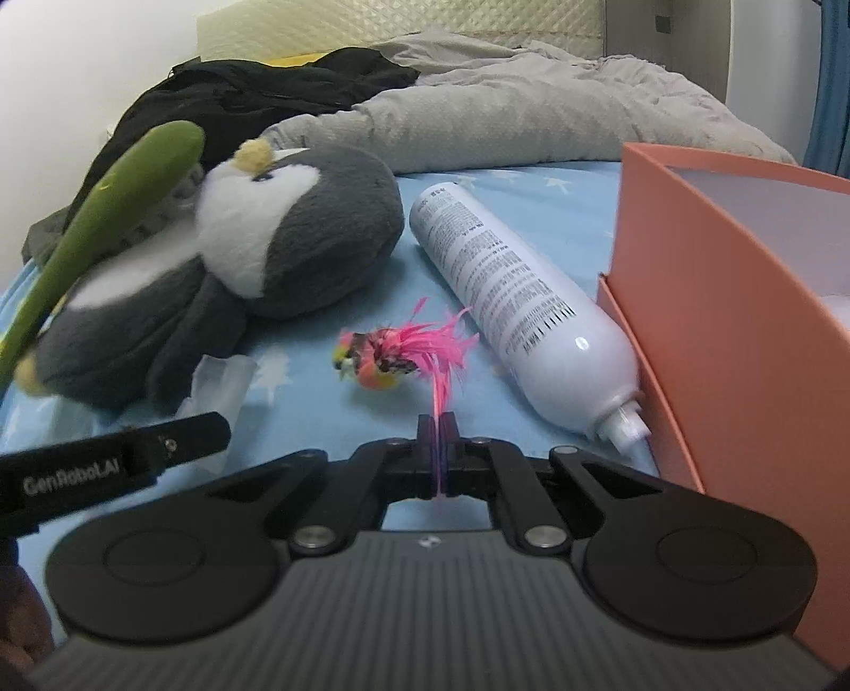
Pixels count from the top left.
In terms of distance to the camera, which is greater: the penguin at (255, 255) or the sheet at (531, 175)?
It's the sheet.
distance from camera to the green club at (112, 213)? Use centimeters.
Estimated at 17.4 cm.
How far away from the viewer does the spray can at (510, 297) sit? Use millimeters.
I'd say 196 mm.
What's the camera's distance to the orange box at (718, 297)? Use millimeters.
113 mm.
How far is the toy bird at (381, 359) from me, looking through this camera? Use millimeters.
The depth is 159 mm.
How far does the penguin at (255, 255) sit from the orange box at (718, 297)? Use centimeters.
Just about 22.5 cm.
